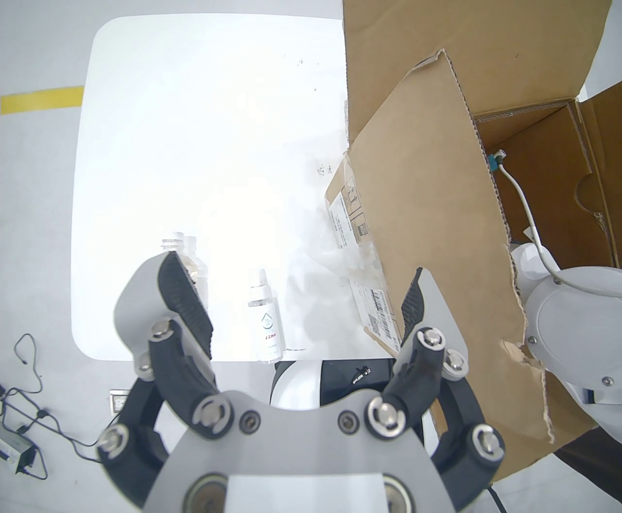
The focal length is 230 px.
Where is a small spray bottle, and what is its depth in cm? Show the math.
Pixel: (264, 321)
Edge pixels: (253, 272), (272, 363)
Size in the image = sqrt((272 - 253)^2 + (363 - 272)^2) = 93 px
Physical size ≈ 13.9 cm
Distance = focal length * physical size / size in the image = 230 * 13.9 / 93 = 34.4 cm
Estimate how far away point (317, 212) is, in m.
0.384
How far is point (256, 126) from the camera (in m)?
0.379
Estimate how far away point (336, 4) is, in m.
1.066
